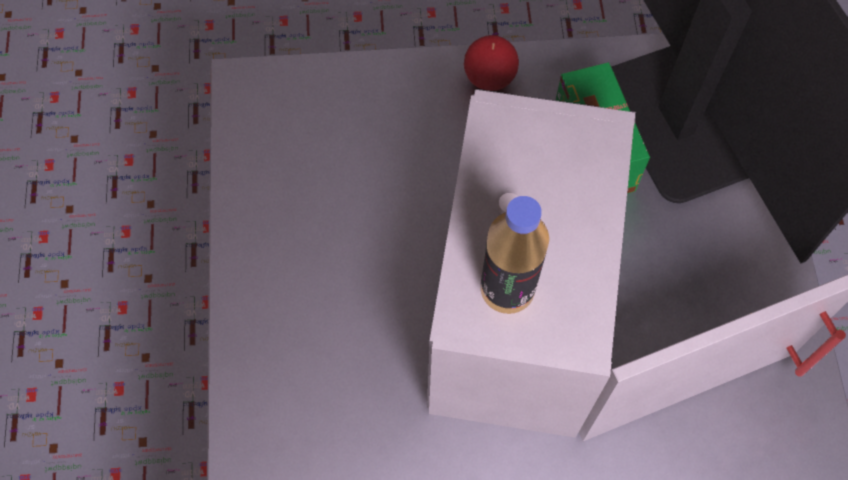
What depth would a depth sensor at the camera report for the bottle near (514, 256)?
0.95 metres
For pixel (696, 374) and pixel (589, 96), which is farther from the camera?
Pixel (589, 96)
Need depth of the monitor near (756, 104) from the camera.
1.25 metres
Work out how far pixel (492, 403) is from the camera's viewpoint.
1.20 metres
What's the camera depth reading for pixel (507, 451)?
1.26 metres
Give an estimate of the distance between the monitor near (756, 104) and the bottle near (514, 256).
0.46 metres
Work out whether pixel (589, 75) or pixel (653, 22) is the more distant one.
Pixel (653, 22)
